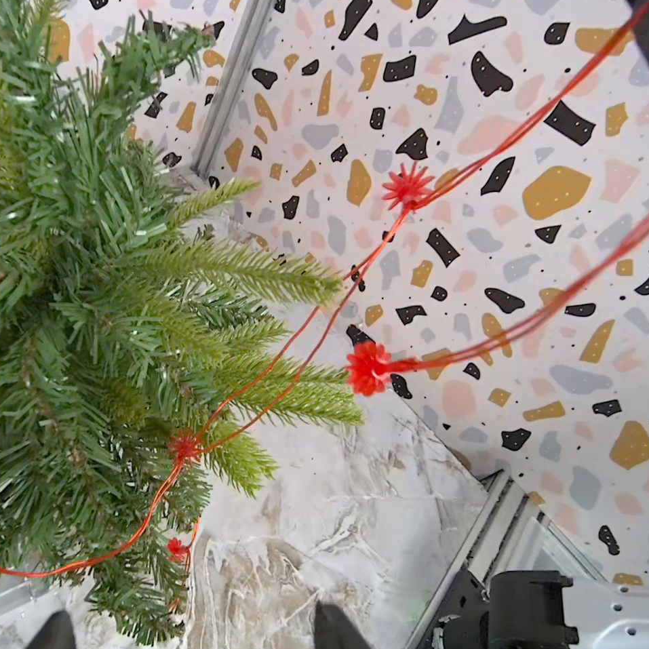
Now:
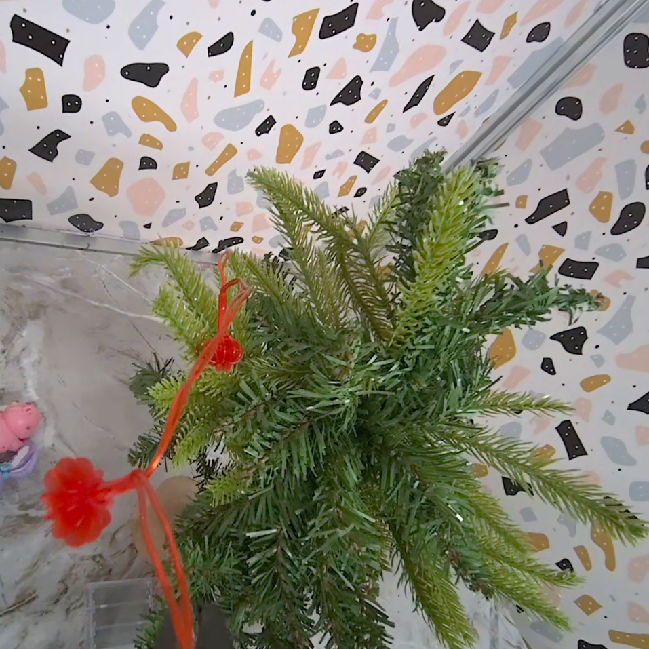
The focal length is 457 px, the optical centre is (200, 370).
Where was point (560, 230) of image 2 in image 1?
[372, 34]
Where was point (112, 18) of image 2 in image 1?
out of view
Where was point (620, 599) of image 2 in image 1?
[524, 380]
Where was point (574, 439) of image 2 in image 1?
[444, 245]
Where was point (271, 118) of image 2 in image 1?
hidden
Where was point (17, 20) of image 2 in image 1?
out of view
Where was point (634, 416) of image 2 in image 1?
[488, 198]
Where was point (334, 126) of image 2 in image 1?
out of view
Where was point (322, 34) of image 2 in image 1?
out of view
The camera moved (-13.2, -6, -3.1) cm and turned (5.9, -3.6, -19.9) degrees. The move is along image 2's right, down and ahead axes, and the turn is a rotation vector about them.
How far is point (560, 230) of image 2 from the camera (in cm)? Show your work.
Match in image 1: (372, 34)
Lens distortion: small, but non-square pixels can throw off triangulation
Estimated depth: about 67.3 cm
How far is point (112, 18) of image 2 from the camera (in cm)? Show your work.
Match in image 1: out of view, so can't triangulate
Estimated depth: about 43.0 cm
